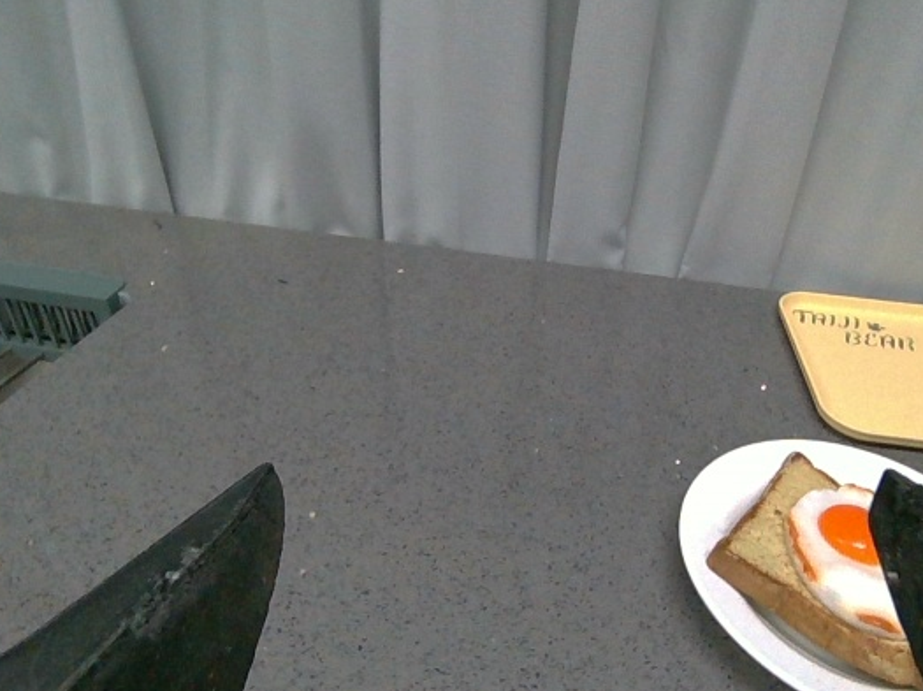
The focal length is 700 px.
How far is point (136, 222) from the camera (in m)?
0.81
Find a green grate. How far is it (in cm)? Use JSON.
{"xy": [16, 306], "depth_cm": 66.9}
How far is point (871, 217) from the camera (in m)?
0.67
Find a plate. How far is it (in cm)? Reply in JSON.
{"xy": [719, 500], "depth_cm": 43.7}
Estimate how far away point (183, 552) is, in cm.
7.7
